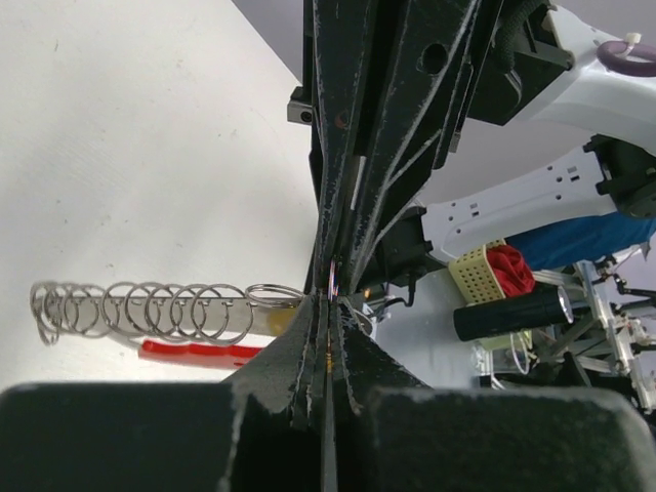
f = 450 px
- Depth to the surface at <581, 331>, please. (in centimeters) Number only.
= 351.6
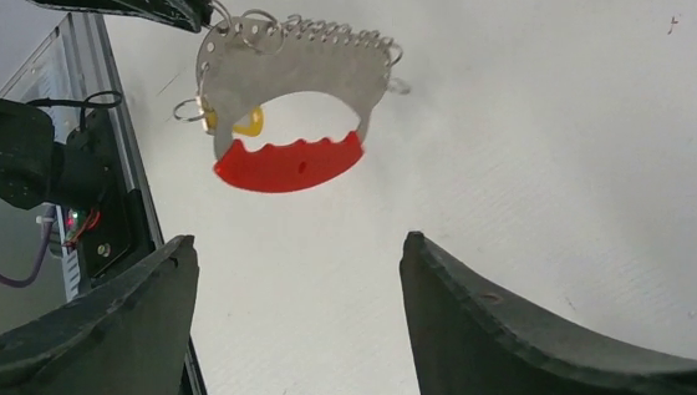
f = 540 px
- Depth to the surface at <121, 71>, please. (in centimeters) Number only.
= 61.1
